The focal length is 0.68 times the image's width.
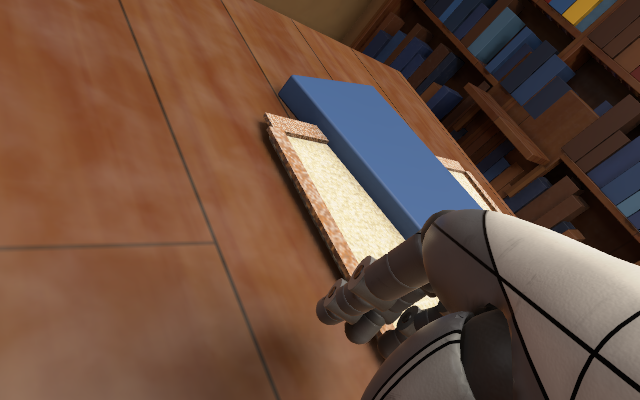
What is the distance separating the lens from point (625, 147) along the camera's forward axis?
202.0cm

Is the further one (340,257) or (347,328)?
(340,257)

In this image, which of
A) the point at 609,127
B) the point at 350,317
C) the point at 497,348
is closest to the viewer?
the point at 497,348

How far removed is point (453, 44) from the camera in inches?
111.73

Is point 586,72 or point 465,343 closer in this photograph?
point 465,343

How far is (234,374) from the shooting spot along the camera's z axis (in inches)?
8.29

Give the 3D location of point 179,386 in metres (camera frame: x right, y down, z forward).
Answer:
(-0.061, 0.081, 0.191)

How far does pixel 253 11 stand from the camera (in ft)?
1.848

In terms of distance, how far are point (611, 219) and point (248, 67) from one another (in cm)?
235.3

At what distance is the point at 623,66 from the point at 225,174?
234.8 centimetres

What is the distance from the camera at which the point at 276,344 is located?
238mm

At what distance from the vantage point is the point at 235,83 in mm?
405

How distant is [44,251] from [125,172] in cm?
7.1

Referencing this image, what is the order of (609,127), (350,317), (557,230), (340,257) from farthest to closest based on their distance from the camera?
1. (557,230)
2. (609,127)
3. (340,257)
4. (350,317)

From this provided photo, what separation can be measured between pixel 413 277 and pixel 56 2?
1.066 ft

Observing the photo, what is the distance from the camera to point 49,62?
0.891 ft

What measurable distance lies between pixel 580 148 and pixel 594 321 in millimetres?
2409

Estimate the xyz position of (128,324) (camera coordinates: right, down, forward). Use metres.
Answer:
(-0.085, 0.055, 0.195)

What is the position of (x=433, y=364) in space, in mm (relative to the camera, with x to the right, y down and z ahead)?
(21, 31, 81)

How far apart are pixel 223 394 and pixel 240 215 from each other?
0.119 metres

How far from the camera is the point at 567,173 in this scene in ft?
7.716

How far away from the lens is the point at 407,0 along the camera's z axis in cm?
299.1
